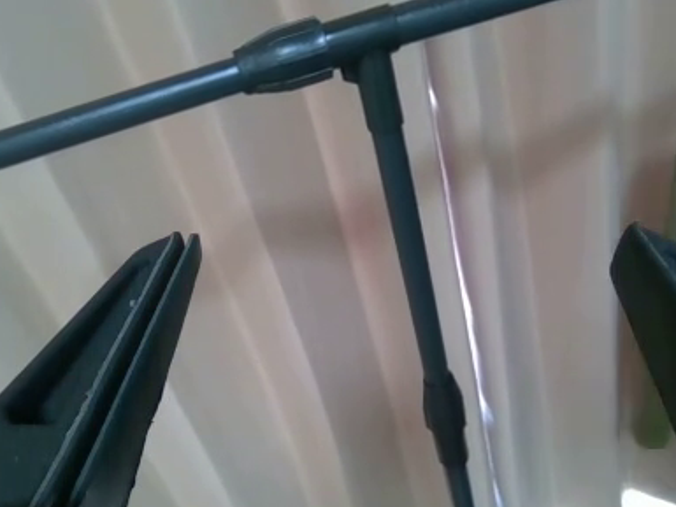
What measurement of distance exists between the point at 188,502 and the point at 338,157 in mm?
507

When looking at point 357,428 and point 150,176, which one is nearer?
point 150,176

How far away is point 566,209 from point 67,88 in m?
0.481

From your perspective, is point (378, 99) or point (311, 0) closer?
point (378, 99)

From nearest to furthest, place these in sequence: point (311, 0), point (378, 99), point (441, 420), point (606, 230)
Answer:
point (378, 99) < point (441, 420) < point (311, 0) < point (606, 230)

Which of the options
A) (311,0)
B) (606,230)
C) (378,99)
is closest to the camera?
(378,99)

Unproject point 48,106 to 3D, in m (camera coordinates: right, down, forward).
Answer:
(-0.233, -0.119, 0.476)

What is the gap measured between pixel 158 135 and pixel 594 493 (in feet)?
2.730

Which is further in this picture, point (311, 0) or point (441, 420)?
point (311, 0)

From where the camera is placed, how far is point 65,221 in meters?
0.528

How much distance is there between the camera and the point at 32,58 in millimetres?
458

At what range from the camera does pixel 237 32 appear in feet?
1.559

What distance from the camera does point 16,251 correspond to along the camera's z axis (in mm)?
542

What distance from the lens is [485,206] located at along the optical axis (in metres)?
0.566

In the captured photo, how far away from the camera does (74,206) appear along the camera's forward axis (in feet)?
1.715

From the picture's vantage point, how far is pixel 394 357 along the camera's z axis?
68.2 centimetres

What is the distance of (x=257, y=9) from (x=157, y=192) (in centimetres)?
18.1

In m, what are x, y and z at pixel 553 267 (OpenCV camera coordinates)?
(0.244, 0.015, 0.635)

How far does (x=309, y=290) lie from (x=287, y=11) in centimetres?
26.9

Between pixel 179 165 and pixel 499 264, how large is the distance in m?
0.341

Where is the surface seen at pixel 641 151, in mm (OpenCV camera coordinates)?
(309, -104, 573)

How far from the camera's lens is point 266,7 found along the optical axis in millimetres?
474

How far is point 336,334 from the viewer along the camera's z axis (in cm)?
64.4
